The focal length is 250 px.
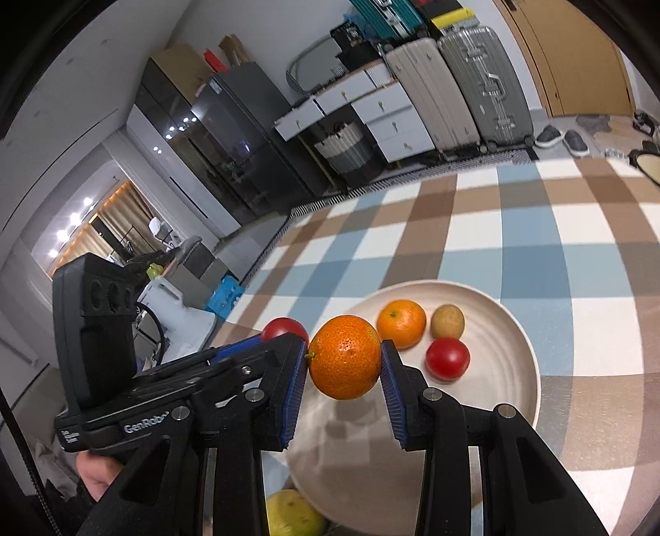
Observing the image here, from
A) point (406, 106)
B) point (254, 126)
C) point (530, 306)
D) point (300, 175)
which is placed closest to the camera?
point (530, 306)

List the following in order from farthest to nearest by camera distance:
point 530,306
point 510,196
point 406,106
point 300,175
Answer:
point 300,175, point 406,106, point 510,196, point 530,306

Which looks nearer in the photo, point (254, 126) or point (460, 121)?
point (460, 121)

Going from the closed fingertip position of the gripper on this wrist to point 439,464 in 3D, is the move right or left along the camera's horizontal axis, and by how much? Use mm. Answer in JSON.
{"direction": "right", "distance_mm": 23}

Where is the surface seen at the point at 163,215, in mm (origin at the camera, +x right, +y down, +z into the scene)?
(-2439, -957, 2730)

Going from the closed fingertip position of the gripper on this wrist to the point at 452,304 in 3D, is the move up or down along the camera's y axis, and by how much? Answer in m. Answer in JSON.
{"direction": "up", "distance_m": 0.021}

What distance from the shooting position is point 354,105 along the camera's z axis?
50.64 inches

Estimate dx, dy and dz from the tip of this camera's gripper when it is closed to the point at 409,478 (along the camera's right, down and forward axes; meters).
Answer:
(0.044, 0.093, 0.001)

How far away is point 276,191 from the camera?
7.001ft

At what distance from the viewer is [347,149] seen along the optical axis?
156.7cm

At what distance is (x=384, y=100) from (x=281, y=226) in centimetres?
138.9

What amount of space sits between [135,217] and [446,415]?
16.727ft

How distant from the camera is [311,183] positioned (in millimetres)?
1982

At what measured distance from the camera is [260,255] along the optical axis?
78.86 inches

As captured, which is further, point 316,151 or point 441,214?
point 316,151

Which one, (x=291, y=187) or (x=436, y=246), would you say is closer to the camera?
(x=436, y=246)

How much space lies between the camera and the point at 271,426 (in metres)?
0.068

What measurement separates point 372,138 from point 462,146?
64.9 centimetres

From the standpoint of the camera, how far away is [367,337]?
0.112 m

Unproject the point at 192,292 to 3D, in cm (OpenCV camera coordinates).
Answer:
(-79.4, 3.7, 117.5)

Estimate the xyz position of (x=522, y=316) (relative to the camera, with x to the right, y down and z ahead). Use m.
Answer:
(0.144, 0.024, 0.163)

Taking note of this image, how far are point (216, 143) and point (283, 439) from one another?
8.650 ft

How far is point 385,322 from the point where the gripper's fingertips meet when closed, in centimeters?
7.6

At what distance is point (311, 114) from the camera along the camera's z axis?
55.44 inches

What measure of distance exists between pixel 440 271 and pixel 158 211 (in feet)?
12.085

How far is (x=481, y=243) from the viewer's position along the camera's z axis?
0.775 feet

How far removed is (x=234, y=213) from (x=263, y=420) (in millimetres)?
3118
